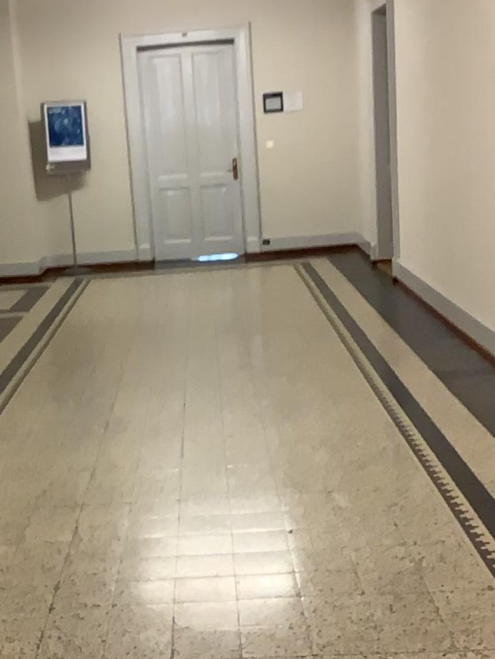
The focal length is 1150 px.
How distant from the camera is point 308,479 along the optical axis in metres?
4.80

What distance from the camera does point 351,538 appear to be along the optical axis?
414 cm

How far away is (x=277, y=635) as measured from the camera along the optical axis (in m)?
3.41

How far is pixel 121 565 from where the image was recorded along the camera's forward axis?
397cm

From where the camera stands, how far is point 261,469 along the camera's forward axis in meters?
4.96
